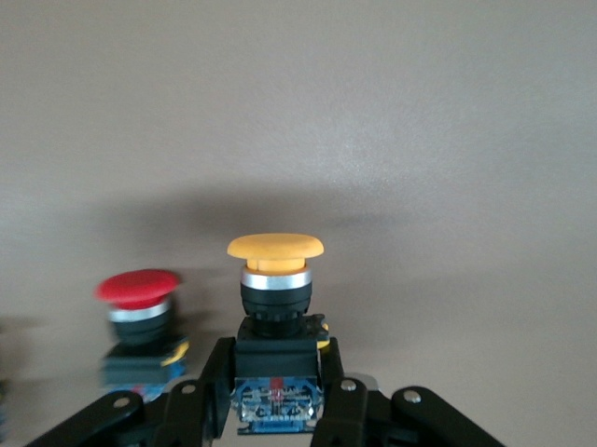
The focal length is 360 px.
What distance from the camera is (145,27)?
0.650 ft

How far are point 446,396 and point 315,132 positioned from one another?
18.1cm

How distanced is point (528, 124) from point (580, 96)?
3.3 cm

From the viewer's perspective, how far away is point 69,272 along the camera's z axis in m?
0.212

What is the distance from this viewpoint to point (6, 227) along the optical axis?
0.208 meters

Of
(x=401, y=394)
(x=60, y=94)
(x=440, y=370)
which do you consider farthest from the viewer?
(x=440, y=370)

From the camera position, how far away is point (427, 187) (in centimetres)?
21.1

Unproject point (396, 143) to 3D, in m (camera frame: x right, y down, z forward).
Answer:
(0.055, -0.047, 0.208)

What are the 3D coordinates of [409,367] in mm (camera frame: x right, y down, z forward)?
(67, 88, 222)

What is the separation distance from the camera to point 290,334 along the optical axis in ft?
0.485

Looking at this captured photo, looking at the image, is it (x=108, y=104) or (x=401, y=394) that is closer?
(x=401, y=394)

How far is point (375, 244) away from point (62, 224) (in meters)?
0.184

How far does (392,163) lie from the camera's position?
0.685 ft

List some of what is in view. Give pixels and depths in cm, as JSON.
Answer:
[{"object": "red-capped button", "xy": [141, 289], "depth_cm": 18.8}, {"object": "yellow cap", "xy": [275, 248], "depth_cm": 14.6}]

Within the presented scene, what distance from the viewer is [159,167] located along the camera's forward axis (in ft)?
0.678

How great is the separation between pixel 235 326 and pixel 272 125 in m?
0.121

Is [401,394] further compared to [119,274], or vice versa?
[119,274]

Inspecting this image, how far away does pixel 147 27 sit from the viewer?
0.198m
